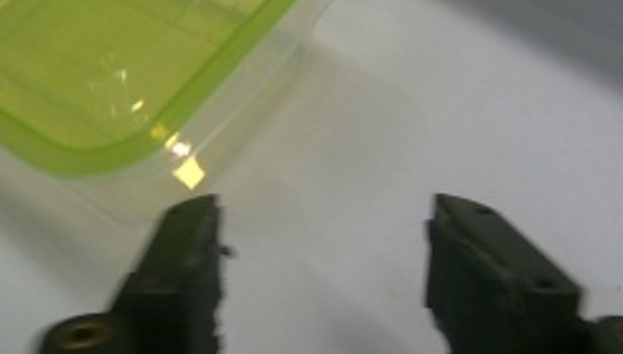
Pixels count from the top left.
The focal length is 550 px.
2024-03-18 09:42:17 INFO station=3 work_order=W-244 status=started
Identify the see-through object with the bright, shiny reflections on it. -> It is a clear plastic container with a green lid.
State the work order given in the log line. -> The work order is W-244.
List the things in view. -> Plastic container with green lid, black gripper fingers, white surface
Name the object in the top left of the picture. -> It is a plastic container with a green-rimmed lid.
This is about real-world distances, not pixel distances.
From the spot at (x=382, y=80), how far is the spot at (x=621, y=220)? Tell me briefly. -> Somewhere around 81 mm.
